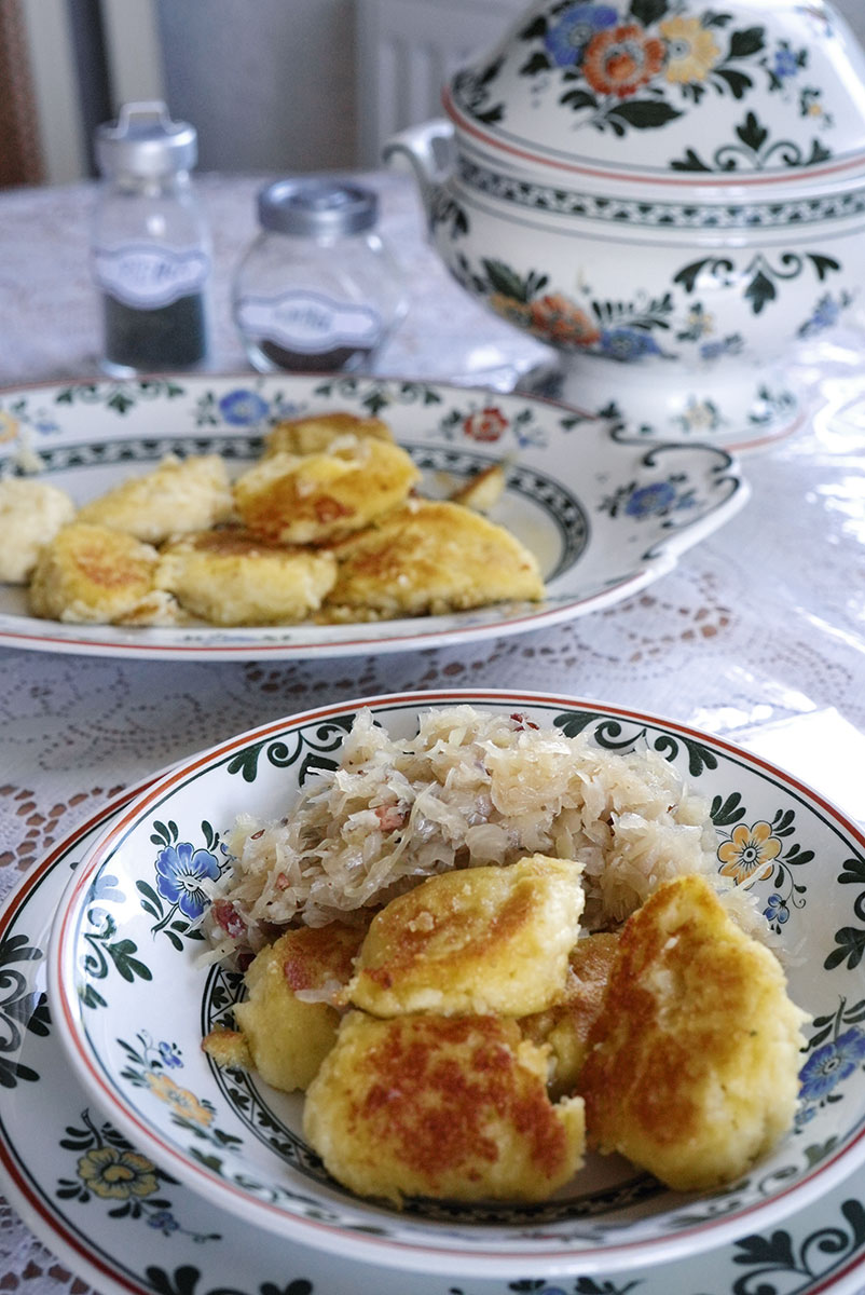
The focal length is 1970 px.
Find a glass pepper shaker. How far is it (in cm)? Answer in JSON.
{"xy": [149, 245], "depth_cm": 85.5}
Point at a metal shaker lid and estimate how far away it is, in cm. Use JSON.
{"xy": [316, 207], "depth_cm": 85.4}
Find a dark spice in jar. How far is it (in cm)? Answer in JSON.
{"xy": [316, 358], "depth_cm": 88.8}
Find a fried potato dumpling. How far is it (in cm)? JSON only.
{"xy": [690, 1044], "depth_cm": 47.9}
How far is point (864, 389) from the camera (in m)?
0.888
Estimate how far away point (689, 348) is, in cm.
79.1
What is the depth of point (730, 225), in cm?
75.7
